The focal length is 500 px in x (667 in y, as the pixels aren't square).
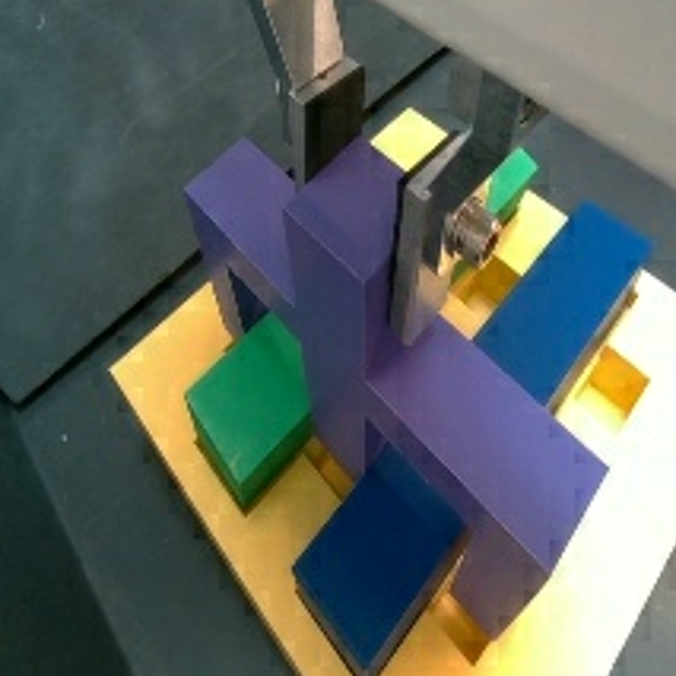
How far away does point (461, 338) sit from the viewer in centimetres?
15.4

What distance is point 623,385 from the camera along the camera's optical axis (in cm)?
24.6

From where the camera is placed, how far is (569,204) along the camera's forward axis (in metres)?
0.370

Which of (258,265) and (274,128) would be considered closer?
(258,265)

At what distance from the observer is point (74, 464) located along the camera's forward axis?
0.947ft

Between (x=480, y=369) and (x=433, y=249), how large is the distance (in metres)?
0.046

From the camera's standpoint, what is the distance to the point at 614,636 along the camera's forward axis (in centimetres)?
18.1

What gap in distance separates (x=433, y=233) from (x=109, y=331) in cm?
28.6

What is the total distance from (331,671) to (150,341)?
0.508 ft

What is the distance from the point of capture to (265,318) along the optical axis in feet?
0.730

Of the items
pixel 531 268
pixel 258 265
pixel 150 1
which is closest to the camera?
pixel 258 265

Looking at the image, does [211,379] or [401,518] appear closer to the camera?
[401,518]

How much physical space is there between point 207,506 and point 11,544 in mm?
97

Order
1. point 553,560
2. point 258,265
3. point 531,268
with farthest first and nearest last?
point 531,268, point 258,265, point 553,560

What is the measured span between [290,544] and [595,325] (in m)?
0.149

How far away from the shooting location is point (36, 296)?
308 millimetres

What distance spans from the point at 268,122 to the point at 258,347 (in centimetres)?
21.0

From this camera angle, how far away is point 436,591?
0.195m

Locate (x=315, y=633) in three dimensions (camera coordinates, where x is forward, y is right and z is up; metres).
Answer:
(0.188, -0.009, -0.085)

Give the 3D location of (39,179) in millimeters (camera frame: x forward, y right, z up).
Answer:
(309, -185, 74)

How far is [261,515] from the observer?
0.211 m

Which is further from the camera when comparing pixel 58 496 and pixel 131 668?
pixel 58 496

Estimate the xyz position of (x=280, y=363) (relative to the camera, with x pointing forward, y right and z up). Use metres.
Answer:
(0.213, -0.024, -0.008)
